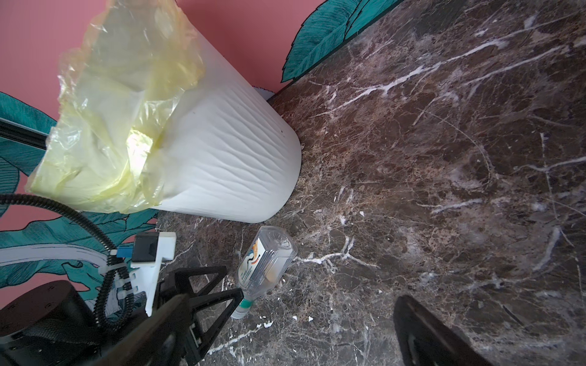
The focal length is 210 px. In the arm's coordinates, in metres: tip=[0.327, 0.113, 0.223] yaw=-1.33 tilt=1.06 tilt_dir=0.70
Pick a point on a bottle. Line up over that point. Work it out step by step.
Bottle: at (271, 253)
Going straight down, the gripper lands at: (398, 296)
Error right in the picture ≈ -0.144 m
Error up in the picture ≈ 0.054 m
Picture right, in the arm's axes = (cos(yaw), sin(yaw)) = (cos(-1.33), sin(-1.33)) = (0.238, -0.971)
Picture up, in the arm's axes = (-sin(yaw), cos(yaw)) = (0.971, 0.238)
Move = error right × picture right + error up × picture up = -0.144 × (0.238, -0.971) + 0.054 × (0.971, 0.238) = (0.018, 0.153) m
New position = tip + move = (0.327, 0.113) + (0.018, 0.153) = (0.345, 0.266) m
Distance to move = √(0.018² + 0.153²) = 0.154 m
Lined up to begin with (within 0.02 m)? 0.154 ≥ 0.02, so no
